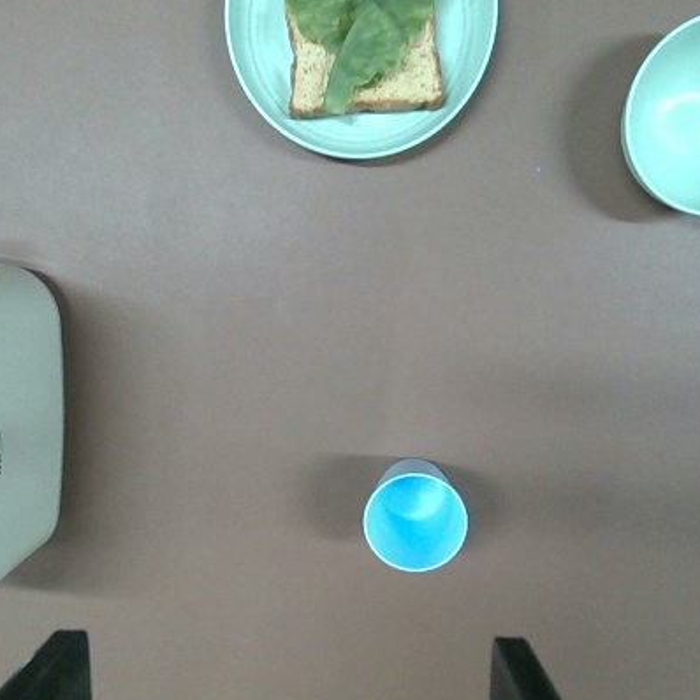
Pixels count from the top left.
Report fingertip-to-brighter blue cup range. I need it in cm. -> Approx. 42.8 centimetres.
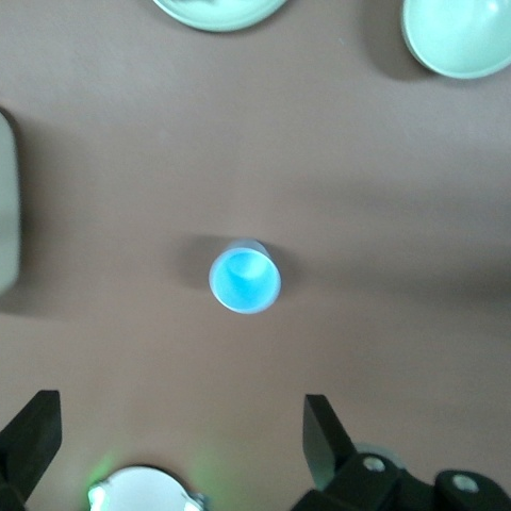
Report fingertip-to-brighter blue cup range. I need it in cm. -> Approx. 38.2 centimetres.
